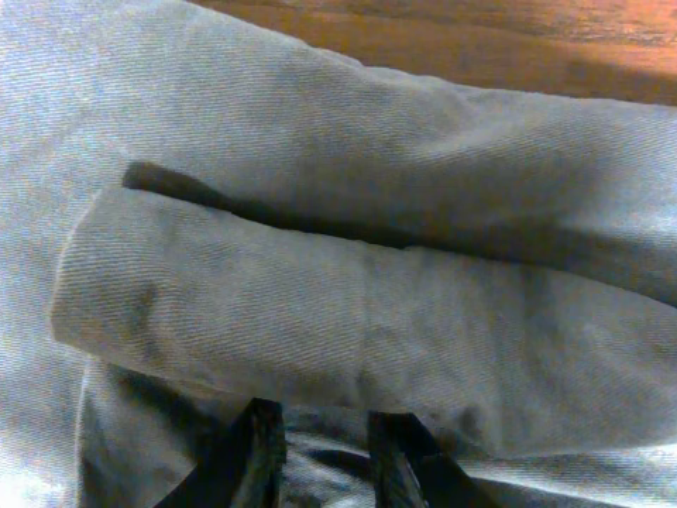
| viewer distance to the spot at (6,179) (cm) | 9.1 |
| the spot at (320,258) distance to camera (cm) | 9.0 |
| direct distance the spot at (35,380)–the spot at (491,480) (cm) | 10.3 |
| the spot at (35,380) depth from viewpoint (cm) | 9.7 |
